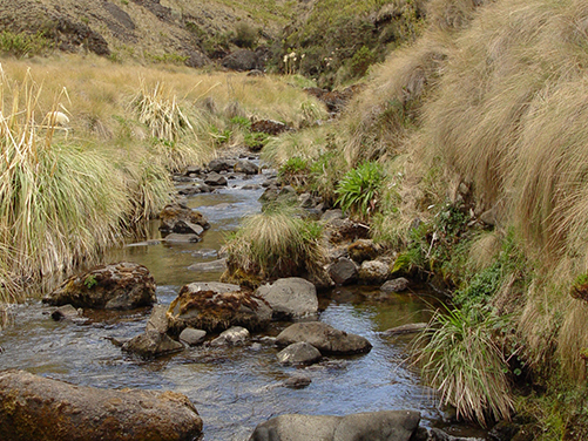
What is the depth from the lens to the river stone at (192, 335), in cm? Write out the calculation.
Opposite edges: (178, 336), (206, 336)
Physical span parallel to the image plane ≈ 23.4 cm
Apparent span = 206 − 178 = 28 px
Focal length ≈ 600 px
Depth = focal length × physical span ÷ apparent span = 600 × 23.4 ÷ 28 = 501.4 cm
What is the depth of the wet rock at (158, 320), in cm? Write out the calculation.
Opposite edges: (157, 304), (157, 332)
Physical span parallel to the image plane ≈ 25.3 cm
Apparent span = 332 − 304 = 28 px
Depth = focal length × physical span ÷ apparent span = 600 × 25.3 ÷ 28 = 542.1 cm
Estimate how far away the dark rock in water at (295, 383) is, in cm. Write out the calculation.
Opposite edges: (283, 381), (312, 381)
Physical span parallel to the image plane ≈ 20.3 cm
Apparent span = 312 − 283 = 29 px
Depth = focal length × physical span ÷ apparent span = 600 × 20.3 ÷ 29 = 420.0 cm
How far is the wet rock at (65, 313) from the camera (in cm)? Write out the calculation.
Opposite edges: (50, 313), (80, 312)
Physical span parallel to the image plane ≈ 28.1 cm
Apparent span = √((80 − 50)² + (313 − 312)²) = 30 px
Depth = focal length × physical span ÷ apparent span = 600 × 28.1 ÷ 30 = 562.0 cm
